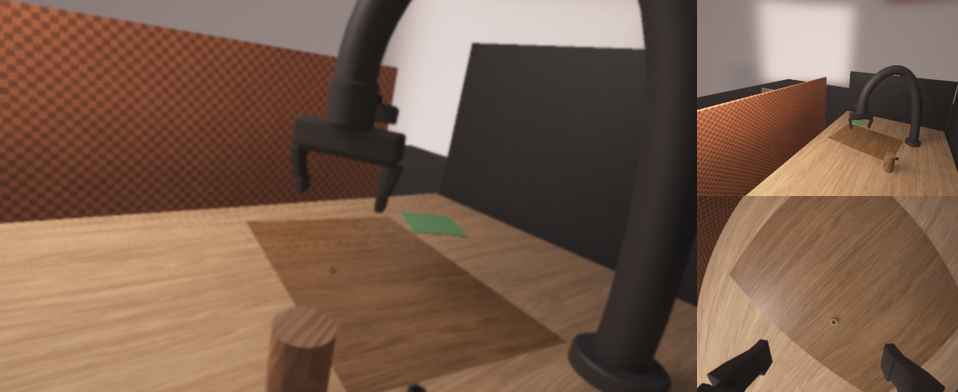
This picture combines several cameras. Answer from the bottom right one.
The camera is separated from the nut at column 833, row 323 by 20.7 centimeters.
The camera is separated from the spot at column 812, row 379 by 23.6 centimeters.
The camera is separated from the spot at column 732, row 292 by 21.6 centimeters.
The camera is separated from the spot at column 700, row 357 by 26.4 centimeters.
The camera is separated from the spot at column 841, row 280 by 19.9 centimeters.
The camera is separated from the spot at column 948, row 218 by 16.3 centimeters.
